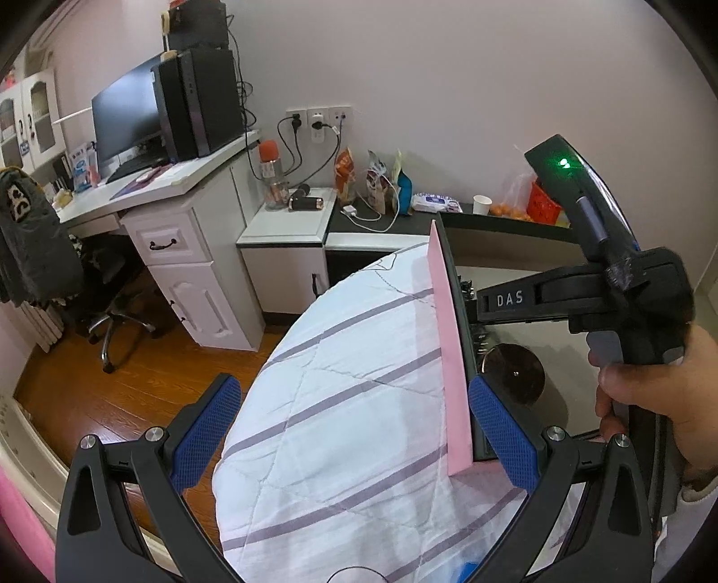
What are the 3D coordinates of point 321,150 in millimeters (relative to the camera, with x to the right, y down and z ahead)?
(-122, -561, 966)

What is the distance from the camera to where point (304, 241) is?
82.6cm

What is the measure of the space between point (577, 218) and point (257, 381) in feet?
0.790

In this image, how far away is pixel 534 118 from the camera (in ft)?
2.414

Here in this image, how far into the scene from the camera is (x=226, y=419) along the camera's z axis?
0.298 ft

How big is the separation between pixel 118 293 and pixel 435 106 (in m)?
1.500

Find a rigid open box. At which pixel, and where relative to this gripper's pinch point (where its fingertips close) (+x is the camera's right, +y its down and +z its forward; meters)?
[448,350], offset (0.070, 0.005, 0.059)

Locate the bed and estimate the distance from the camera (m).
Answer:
(350,403), 0.185 m

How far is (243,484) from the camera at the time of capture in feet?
0.464

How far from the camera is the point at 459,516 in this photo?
0.400ft

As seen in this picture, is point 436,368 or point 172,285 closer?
point 436,368

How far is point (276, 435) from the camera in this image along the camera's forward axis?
0.168m

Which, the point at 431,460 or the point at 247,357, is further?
the point at 247,357

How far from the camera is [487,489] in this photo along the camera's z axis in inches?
5.23

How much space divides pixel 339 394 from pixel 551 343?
198 millimetres

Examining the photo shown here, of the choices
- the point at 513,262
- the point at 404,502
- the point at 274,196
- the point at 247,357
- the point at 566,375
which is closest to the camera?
the point at 404,502

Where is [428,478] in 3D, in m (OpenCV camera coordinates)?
(0.048, 0.117, 0.144)

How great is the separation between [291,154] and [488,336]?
103.4 cm

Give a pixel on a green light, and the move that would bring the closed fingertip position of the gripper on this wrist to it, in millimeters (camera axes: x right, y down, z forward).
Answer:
[563,163], offset (109, -103, -32)

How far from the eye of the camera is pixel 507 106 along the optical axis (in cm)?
73.5
